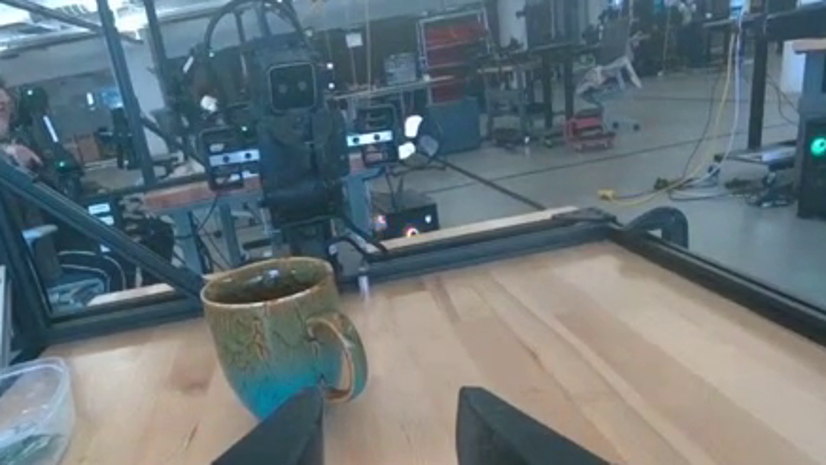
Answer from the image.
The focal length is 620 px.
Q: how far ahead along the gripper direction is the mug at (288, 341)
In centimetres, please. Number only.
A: 29.8
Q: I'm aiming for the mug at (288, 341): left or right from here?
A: left
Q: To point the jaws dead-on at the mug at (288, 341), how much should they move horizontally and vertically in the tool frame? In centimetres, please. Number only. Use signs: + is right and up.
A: (-4.7, -10.6)
